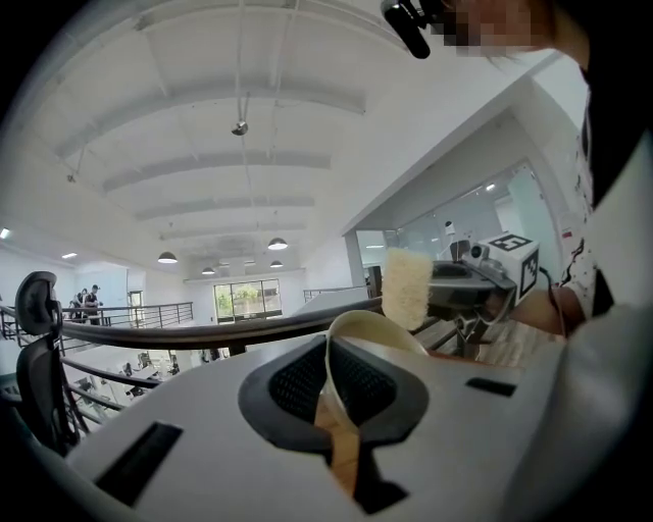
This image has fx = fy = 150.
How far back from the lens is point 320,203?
4.26m.
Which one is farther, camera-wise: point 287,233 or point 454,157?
Point 287,233.
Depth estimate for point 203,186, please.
2.96m.
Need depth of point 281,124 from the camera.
2.08m.
